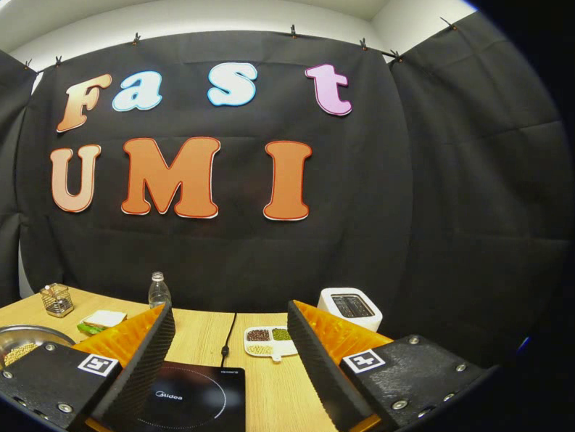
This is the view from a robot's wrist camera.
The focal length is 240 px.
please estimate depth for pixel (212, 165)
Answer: Around 753 mm.
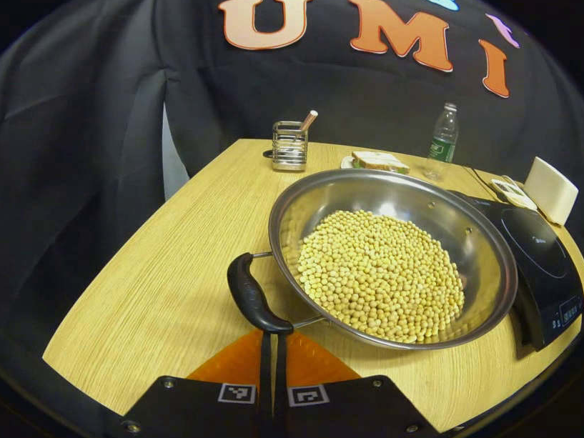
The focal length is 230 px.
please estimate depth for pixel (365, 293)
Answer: Around 207 mm.
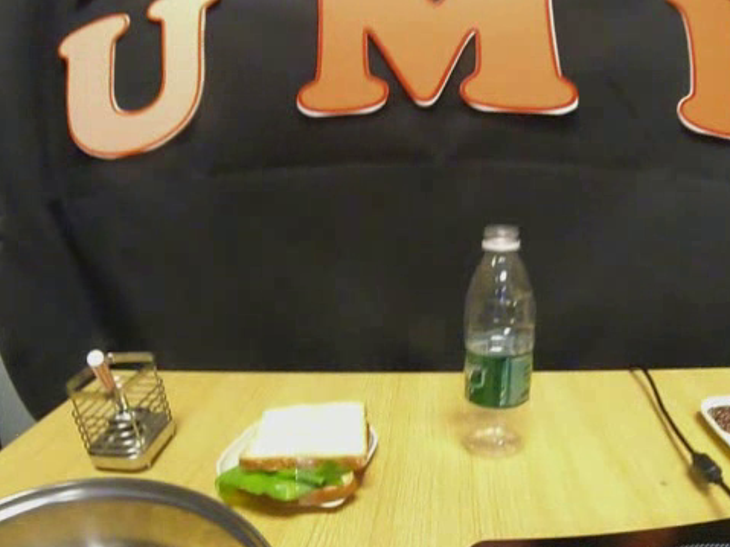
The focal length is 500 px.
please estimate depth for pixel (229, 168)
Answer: Around 662 mm.
